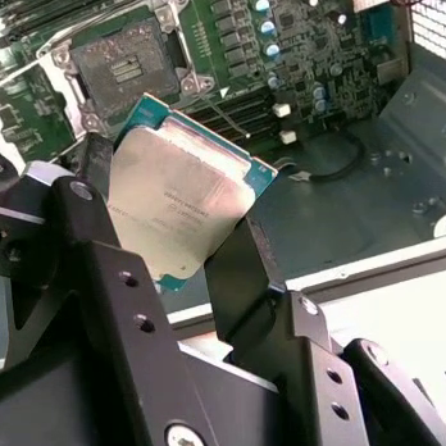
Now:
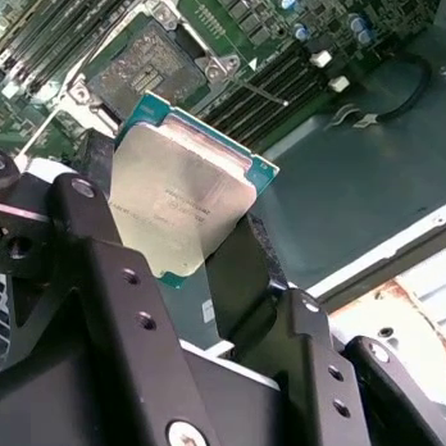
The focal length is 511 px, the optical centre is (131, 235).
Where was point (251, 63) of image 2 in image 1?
[222, 90]
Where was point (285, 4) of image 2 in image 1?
[269, 51]
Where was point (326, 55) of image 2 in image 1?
[286, 108]
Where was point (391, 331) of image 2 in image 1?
hidden
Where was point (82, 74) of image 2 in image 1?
[70, 40]
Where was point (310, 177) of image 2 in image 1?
hidden
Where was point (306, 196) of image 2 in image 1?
hidden
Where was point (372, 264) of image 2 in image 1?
hidden
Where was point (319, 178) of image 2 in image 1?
hidden
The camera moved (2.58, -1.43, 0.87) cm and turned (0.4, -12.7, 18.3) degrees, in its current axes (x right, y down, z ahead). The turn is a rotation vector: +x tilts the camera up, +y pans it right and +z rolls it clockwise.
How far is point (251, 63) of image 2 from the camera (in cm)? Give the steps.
In image 1: (222, 90)
Lens distortion: small
Corrected for the turn = (222, 90) rotated by (-0.4, 12.7, -18.3) degrees = (289, 45)
Shift in x = 289 - 251 = 38 px
Pixels from centre = 289 - 131 = 158 px
Depth = (focal length * move right - pixels from centre * move ahead) / shift = (511 * 2.58 - 158 * 0.87) / 38 = (1318.38 - 137.46) / 38 = 1180.92 / 38 = 31.1 cm
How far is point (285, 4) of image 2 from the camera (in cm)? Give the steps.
In image 1: (269, 51)
Lens distortion: small
Corrected for the turn = (269, 51) rotated by (-0.4, 12.7, -18.3) degrees = (326, -14)
Shift in x = 326 - 285 = 41 px
Pixels from centre = 326 - 131 = 195 px
Depth = (focal length * move right - pixels from centre * move ahead) / shift = (511 * 2.58 - 195 * 0.87) / 41 = (1318.38 - 169.65) / 41 = 1148.73 / 41 = 28.0 cm
